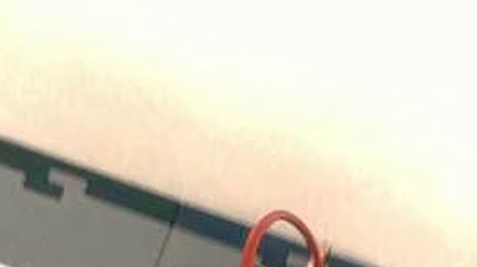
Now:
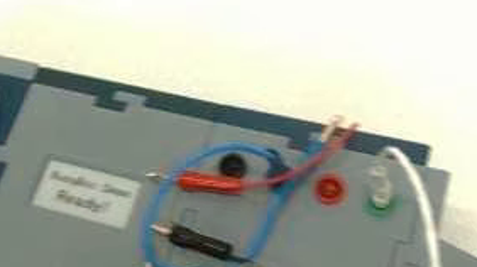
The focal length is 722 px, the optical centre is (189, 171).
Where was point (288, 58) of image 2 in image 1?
[262, 86]
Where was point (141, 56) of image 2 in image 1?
[85, 65]
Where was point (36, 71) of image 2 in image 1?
out of view
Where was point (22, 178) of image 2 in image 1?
out of view
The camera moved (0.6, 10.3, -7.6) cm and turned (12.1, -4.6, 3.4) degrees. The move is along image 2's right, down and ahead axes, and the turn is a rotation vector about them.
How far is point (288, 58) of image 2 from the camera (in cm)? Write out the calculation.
Same point in image 1: (262, 86)
Lens distortion: small
Corrected for the turn = (262, 86) rotated by (-12.1, 4.6, -3.4) degrees = (320, 233)
Parallax in y = 233 − 58 = 175 px
Pixels from centre = 233 − 171 = 62 px
Depth = (focal length × move down − pixels from centre × move ahead) ÷ parallax = (722 × 10.3 − 62 × (-7.6)) ÷ 175 = (7436.6 − (-471.2)) ÷ 175 = 7907.8 ÷ 175 = 45.2 cm
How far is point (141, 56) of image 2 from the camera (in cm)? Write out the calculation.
Same point in image 1: (85, 65)
Lens distortion: small
Corrected for the turn = (85, 65) rotated by (-12.1, 4.6, -3.4) degrees = (143, 223)
Parallax in y = 223 − 56 = 167 px
Pixels from centre = 223 − 171 = 52 px
Depth = (focal length × move down − pixels from centre × move ahead) ÷ parallax = (722 × 10.3 − 52 × (-7.6)) ÷ 167 = (7436.6 − (-395.2)) ÷ 167 = 7831.8 ÷ 167 = 46.9 cm
